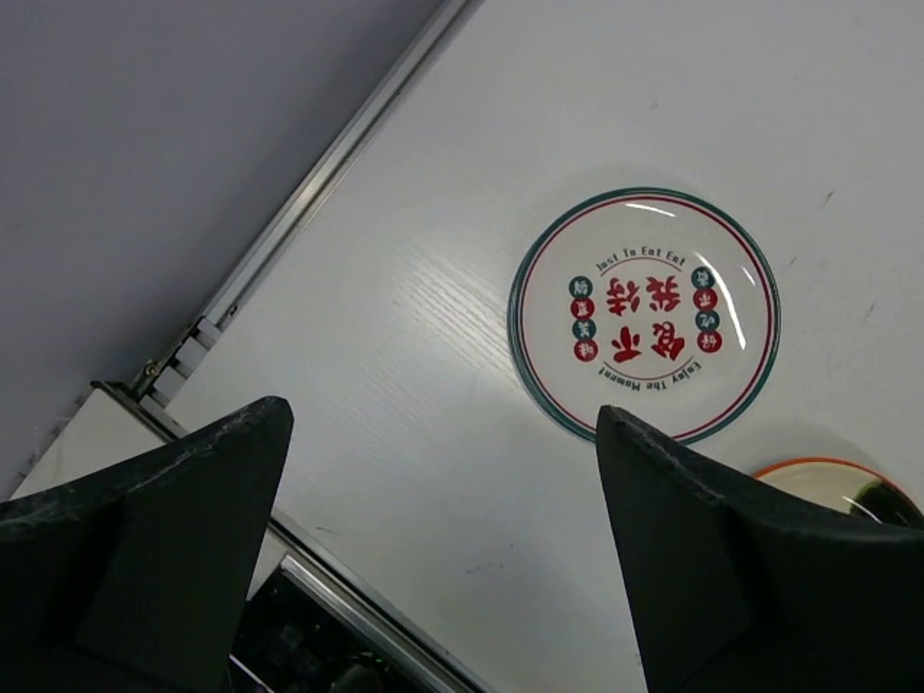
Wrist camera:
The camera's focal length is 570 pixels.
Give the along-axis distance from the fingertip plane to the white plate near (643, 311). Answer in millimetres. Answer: 193 mm
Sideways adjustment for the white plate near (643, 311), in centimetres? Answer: Right 13.1 cm
